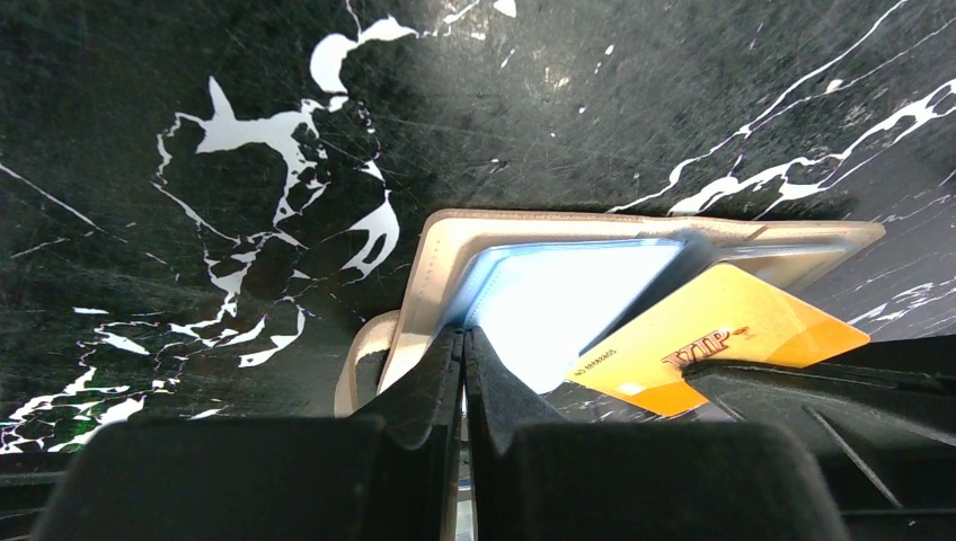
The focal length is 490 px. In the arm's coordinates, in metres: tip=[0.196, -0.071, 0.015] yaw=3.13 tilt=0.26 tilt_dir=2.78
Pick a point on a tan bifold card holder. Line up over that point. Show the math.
Tan bifold card holder: at (795, 250)
Spot straight below the gripper: (456, 315)
Error right in the image ≈ 0.112 m
Error up in the image ≈ 0.009 m
Image right, in the arm's axes = (cos(yaw), sin(yaw)) = (cos(3.13), sin(3.13)) = (-1.000, 0.012)
Image up, in the arm's axes = (-sin(yaw), cos(yaw)) = (-0.012, -1.000)
Move = error right × image right + error up × image up = 0.112 × (-1.000, 0.012) + 0.009 × (-0.012, -1.000) = (-0.112, -0.008) m
Goal = tip + move = (0.196, -0.071) + (-0.112, -0.008) = (0.084, -0.079) m
Distance to move = √((-0.112)² + (-0.008)²) = 0.112 m
Lined up already (within 0.02 m)? 0.112 ≥ 0.02, so no
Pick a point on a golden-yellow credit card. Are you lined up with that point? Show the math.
Golden-yellow credit card: at (728, 318)
Spot straight below the gripper: (456, 315)
Error right in the image ≈ 0.079 m
Error up in the image ≈ 0.007 m
Image right, in the arm's axes = (cos(yaw), sin(yaw)) = (cos(3.13), sin(3.13)) = (-1.000, 0.012)
Image up, in the arm's axes = (-sin(yaw), cos(yaw)) = (-0.012, -1.000)
Move = error right × image right + error up × image up = 0.079 × (-1.000, 0.012) + 0.007 × (-0.012, -1.000) = (-0.079, -0.006) m
Goal = tip + move = (0.196, -0.071) + (-0.079, -0.006) = (0.117, -0.077) m
Distance to move = √((-0.079)² + (-0.006)²) = 0.079 m
Lined up (within 0.02 m)? 0.079 ≥ 0.02, so no
